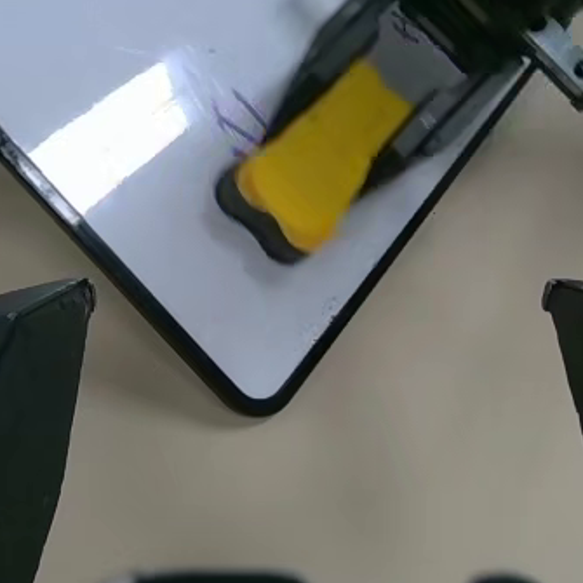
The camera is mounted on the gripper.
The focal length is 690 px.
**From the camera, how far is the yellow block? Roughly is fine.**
20 centimetres

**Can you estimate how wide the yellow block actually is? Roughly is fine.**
3 centimetres

